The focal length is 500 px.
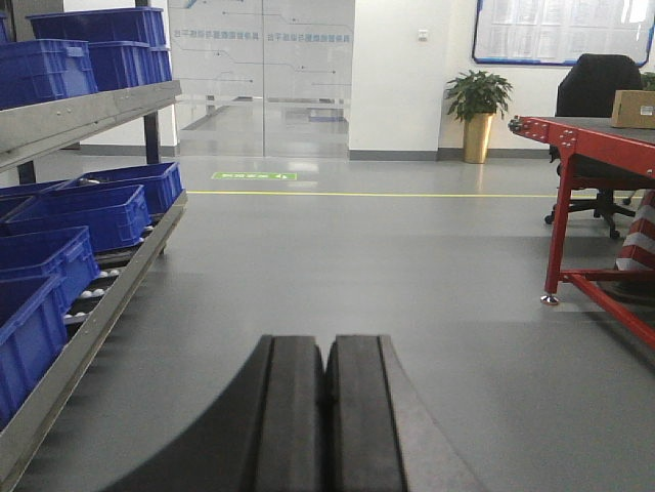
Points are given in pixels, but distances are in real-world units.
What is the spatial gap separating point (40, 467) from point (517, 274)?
6.923 feet

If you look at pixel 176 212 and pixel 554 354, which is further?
pixel 176 212

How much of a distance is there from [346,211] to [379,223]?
320mm

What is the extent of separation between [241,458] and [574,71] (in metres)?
3.789

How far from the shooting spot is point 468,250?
280.8cm

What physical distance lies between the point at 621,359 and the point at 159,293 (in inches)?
72.25

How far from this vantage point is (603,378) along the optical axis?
5.608ft

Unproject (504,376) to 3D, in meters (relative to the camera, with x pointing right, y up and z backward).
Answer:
(0.612, -0.503, -1.712)

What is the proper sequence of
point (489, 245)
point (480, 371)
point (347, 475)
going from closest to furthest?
1. point (347, 475)
2. point (480, 371)
3. point (489, 245)

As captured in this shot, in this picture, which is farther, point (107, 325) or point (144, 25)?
point (144, 25)

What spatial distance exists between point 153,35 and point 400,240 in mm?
1679

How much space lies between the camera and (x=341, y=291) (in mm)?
2278

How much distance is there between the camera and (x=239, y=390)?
0.311 ft

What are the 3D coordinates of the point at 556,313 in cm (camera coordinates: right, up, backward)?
(97.9, -36.1, -213.3)

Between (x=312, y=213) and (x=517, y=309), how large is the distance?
5.156 feet

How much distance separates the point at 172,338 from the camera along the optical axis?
187.3cm

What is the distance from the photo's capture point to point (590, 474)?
1.319 m

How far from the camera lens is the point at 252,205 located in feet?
11.655

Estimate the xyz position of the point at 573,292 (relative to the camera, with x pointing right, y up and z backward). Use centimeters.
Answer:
(114.2, -29.9, -231.7)

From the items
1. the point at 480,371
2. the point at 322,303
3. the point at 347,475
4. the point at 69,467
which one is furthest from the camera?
the point at 322,303

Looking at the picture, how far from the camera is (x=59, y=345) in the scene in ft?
3.738

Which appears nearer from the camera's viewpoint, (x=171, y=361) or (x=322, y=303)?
(x=171, y=361)

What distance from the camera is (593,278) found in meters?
2.201
